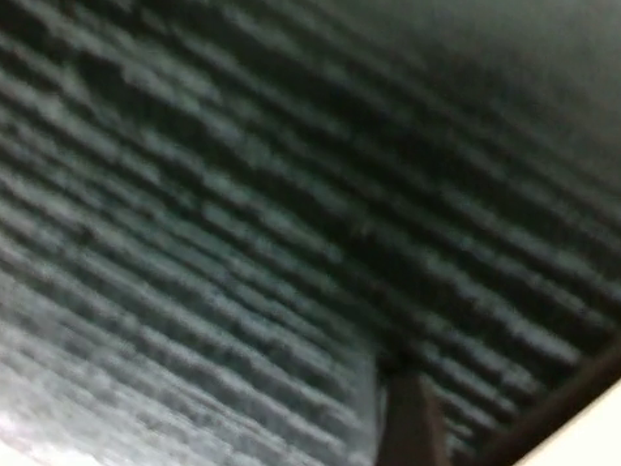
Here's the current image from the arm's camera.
how about point 154,248, is it farther than 5cm from the camera
Answer yes or no. Answer: Yes.
In this image, is point 551,5 over 30cm away from the camera? Answer yes or no. Answer: No.
Tell me the distance between the camera and point 128,342. Answer: 12.3cm.
